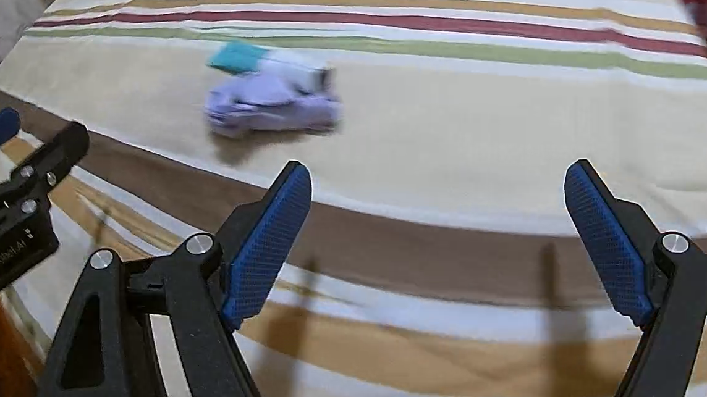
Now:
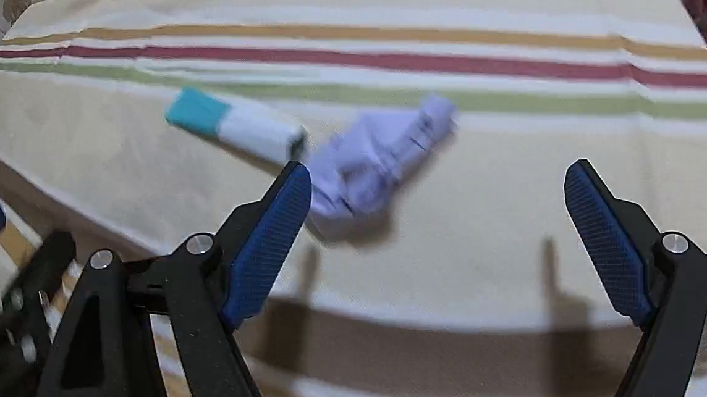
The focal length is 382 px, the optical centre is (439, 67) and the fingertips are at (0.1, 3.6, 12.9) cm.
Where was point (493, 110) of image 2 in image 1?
[493, 60]
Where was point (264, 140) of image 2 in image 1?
[298, 71]
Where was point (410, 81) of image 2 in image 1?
[425, 37]
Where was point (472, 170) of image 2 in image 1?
[471, 104]
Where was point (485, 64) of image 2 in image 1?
[488, 26]
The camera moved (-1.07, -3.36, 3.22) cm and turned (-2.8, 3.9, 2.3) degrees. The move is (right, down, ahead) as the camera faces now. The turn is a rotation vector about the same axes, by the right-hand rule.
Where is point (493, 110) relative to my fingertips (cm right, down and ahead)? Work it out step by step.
Match in image 1: (493, 60)
Lens distortion: small
Without the rotation = (493, 60) rotated by (2.8, -3.9, -2.3) degrees = (466, 40)
Parallax in y = 40 - 110 = -70 px
Pixels from centre = 40 - 67 = -27 px
Depth = (focal length * move down - pixels from centre * move ahead) / parallax = (382 * (-3.36) - (-27) * 3.22) / (-70) = (-1283.52 - (-86.94)) / (-70) = -1196.58 / (-70) = 17.1 cm
Right of the camera = (x - centre x) * depth / focal length = (493 - 439) * 17.1 / 382 = 2.4 cm
Down from the camera = (y - centre y) * depth / focal length = (110 - 67) * 17.1 / 382 = 1.9 cm
Offset = (right, down, depth) - fingertips = (2.4, 1.9, 17.1) - (0.1, 3.6, 12.9) = (2.3, -1.7, 4.2) cm
Is that point where the fingertips would close? no
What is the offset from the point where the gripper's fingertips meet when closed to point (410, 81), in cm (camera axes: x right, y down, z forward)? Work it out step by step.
Match in image 1: (425, 37)
Lens distortion: small
Without the rotation = (425, 37) rotated by (2.8, -3.9, -2.3) degrees = (397, 19)
Parallax in y = 19 - 81 = -62 px
Pixels from centre = 19 - 67 = -48 px
Depth = (focal length * move down - pixels from centre * move ahead) / parallax = (382 * (-3.36) - (-48) * 3.22) / (-62) = (-1283.52 - (-154.56)) / (-62) = -1128.96 / (-62) = 18.2 cm
Right of the camera = (x - centre x) * depth / focal length = (410 - 439) * 18.2 / 382 = -1.4 cm
Down from the camera = (y - centre y) * depth / focal length = (81 - 67) * 18.2 / 382 = 0.7 cm
Offset = (right, down, depth) - fingertips = (-1.4, 0.7, 18.2) - (0.1, 3.6, 12.9) = (-1.5, -2.9, 5.3) cm
Is that point where the fingertips would close? no
